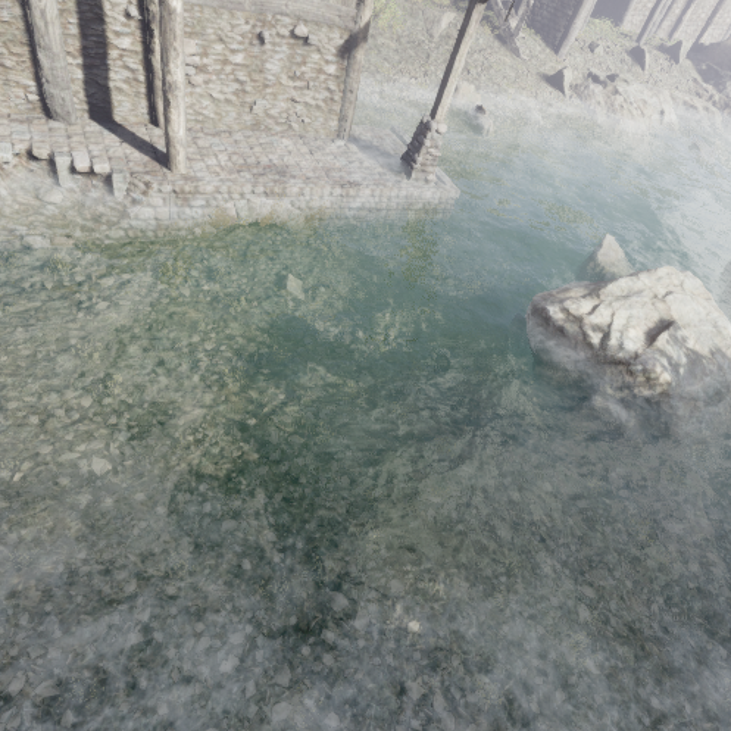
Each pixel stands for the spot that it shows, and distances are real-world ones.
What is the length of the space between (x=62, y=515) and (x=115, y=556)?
1.00 meters

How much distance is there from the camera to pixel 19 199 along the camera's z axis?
9.94 metres

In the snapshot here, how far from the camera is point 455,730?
18.9ft

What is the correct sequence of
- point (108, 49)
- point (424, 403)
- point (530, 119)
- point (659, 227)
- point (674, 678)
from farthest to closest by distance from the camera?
1. point (530, 119)
2. point (659, 227)
3. point (108, 49)
4. point (424, 403)
5. point (674, 678)

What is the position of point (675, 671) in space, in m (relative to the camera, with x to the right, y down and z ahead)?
(4.56, 4.50, 6.79)

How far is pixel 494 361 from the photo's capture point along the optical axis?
10.7 meters

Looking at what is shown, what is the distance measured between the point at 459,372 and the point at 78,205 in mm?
8990

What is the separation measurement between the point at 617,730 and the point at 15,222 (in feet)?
44.3

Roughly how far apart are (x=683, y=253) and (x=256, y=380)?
15.9 m

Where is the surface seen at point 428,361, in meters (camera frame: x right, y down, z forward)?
(1.39, -0.09, 10.24)

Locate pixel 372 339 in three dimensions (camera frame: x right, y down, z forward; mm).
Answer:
(167, -565, 10219)

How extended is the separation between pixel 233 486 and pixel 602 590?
6134 mm

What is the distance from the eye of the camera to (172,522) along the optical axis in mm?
6808

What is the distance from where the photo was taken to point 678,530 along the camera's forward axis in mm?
8645

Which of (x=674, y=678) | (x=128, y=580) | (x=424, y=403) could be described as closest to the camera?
(x=128, y=580)

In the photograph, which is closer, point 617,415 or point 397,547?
point 397,547

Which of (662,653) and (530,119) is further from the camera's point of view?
(530,119)

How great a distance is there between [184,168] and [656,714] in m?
12.8

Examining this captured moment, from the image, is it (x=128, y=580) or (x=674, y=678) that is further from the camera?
(x=674, y=678)

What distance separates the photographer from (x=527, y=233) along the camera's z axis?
14.6 meters

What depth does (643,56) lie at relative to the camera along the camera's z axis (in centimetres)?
2439

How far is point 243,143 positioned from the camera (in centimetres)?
1224

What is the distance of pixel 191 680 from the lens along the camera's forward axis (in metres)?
5.60
